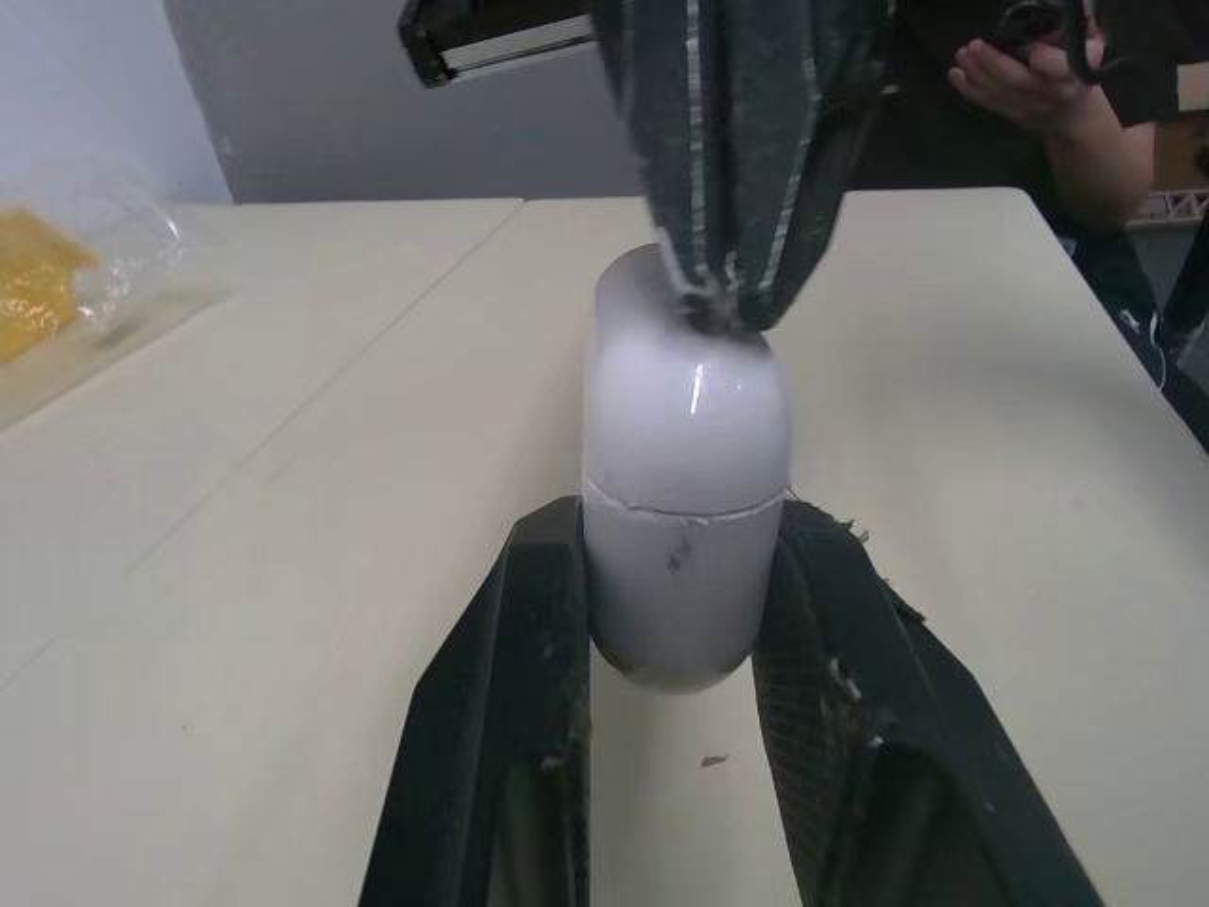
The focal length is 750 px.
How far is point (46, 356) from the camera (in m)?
0.437
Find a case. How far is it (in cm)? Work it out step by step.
Location: (681, 511)
Edges: (582, 468), (788, 468)
Apparent size = 788 - 582 = 206 px
Actual size ≈ 2.0 cm
Depth = focal length × actual size / apparent size = 750 × 2.0 / 206 = 7.3 cm
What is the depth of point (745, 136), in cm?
6.6
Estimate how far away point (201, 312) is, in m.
0.479
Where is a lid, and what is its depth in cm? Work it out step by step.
Location: (684, 407)
Edges: (590, 376), (785, 385)
Apparent size = √((785 - 590)² + (385 - 376)²) = 195 px
Actual size ≈ 1.8 cm
Depth = focal length × actual size / apparent size = 750 × 1.8 / 195 = 6.9 cm
